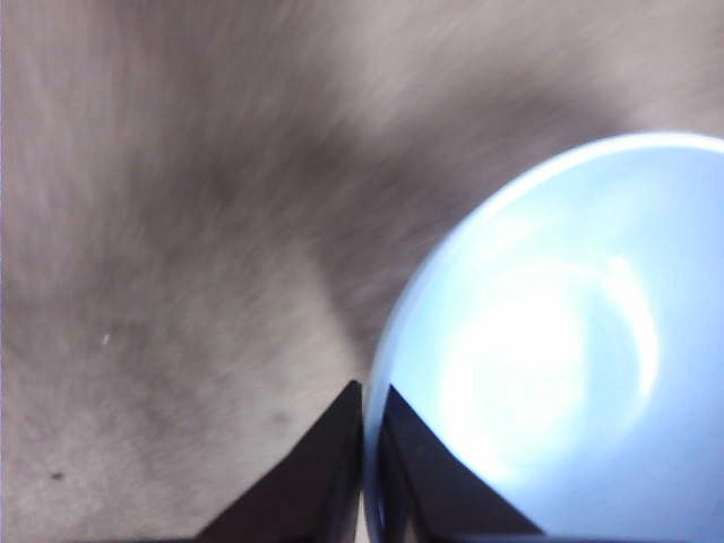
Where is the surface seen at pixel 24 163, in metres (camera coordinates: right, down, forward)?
(-0.112, -0.035, 0.167)

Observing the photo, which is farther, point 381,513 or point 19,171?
point 19,171

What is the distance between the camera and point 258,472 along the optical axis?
18.0 centimetres

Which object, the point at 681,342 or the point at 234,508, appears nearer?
the point at 234,508

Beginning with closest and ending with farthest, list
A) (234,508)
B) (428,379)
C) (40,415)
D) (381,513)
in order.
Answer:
(234,508) < (381,513) < (428,379) < (40,415)

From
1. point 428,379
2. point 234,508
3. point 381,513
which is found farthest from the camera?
point 428,379

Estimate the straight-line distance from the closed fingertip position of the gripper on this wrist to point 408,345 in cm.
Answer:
2.5

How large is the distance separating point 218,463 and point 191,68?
5.32 inches

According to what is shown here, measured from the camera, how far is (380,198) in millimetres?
184

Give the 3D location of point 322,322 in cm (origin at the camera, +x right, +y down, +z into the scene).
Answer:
(-1.7, 1.8, 18.2)

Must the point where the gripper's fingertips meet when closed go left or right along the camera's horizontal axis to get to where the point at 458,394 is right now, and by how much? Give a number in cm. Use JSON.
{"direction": "right", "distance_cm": 2.6}

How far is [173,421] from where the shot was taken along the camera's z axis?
0.577 feet

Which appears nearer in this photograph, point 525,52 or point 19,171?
point 19,171

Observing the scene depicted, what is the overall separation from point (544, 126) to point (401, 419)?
136 millimetres

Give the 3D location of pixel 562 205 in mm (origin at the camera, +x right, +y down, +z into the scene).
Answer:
(51, -18, 137)

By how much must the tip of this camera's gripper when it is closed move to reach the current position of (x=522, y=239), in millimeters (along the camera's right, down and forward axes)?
(43, -39, 27)

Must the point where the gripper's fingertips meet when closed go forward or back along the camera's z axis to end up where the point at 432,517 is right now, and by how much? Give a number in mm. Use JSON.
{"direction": "back", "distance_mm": 53}

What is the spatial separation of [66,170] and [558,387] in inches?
6.84

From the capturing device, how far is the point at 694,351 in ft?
0.517

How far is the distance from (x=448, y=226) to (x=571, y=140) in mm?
57

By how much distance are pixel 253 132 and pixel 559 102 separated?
112 millimetres

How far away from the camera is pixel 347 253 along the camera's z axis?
7.20 inches

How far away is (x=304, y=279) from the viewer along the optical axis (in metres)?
0.181

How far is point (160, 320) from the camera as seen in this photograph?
6.87 inches

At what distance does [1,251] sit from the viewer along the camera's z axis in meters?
0.167

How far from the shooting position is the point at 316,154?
7.10 inches

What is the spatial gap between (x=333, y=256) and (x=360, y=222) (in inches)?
0.61
